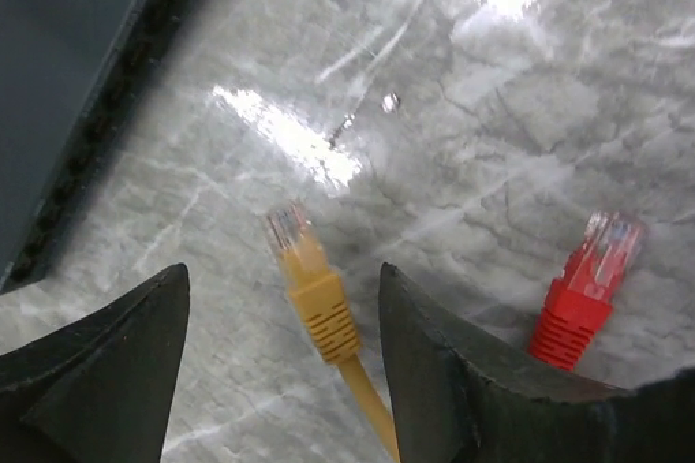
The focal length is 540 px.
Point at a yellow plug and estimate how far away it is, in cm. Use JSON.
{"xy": [314, 290], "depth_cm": 13.5}
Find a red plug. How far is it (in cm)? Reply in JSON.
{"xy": [576, 312], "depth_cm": 13.3}
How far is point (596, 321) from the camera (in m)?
0.132
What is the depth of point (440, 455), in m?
0.081
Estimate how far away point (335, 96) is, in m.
0.159
